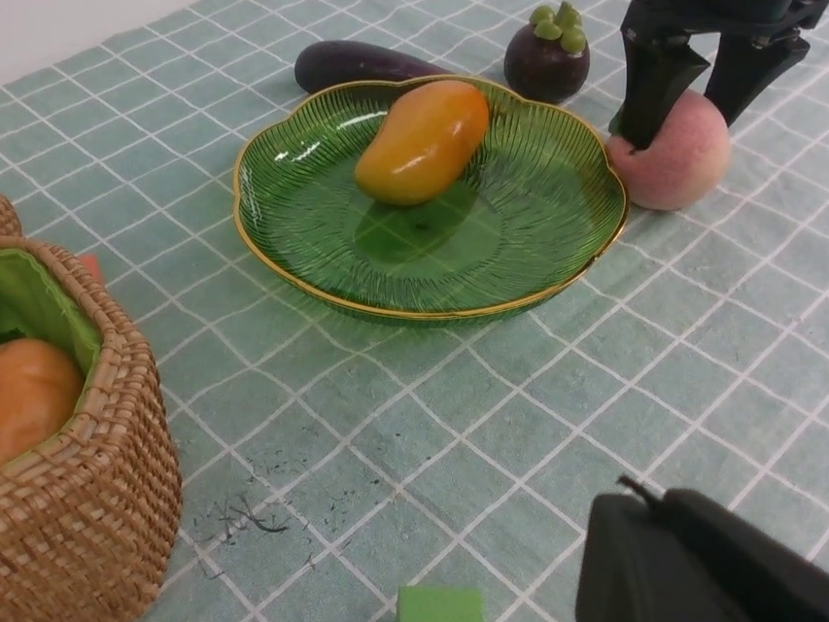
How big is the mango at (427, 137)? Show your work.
Physical size ≈ 9.4 cm
Endpoints: (388, 203), (462, 80)
Apparent size = √((462 - 388)² + (203 - 80)²) = 144 px
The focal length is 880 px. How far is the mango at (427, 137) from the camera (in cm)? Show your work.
Depth = focal length × physical size / apparent size = 880 × 9.4 / 144 = 57.4 cm
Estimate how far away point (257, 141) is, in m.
0.559
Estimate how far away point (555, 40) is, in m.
0.600
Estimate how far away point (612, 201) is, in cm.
51.5
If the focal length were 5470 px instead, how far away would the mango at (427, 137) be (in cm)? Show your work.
Depth = focal length × physical size / apparent size = 5470 × 9.4 / 144 = 357.1 cm
